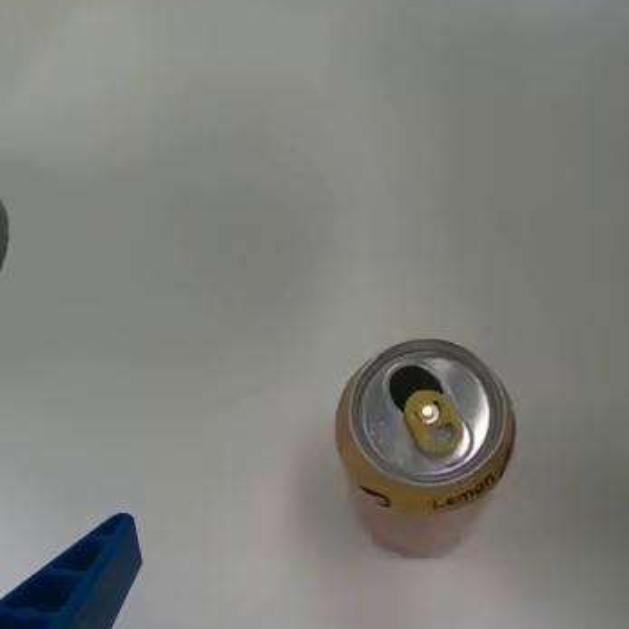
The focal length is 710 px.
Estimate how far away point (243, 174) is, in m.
0.450
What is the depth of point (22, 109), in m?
0.474
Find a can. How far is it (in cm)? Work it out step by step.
Location: (419, 445)
Opposite edges: (346, 470), (513, 422)
Size in pixels = √((513 − 346)² + (470 − 422)²) = 174 px
Physical size ≈ 6.1 cm
Depth = focal length × physical size ÷ size in pixels = 710 × 6.1 ÷ 174 = 24.9 cm
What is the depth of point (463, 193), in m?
0.446
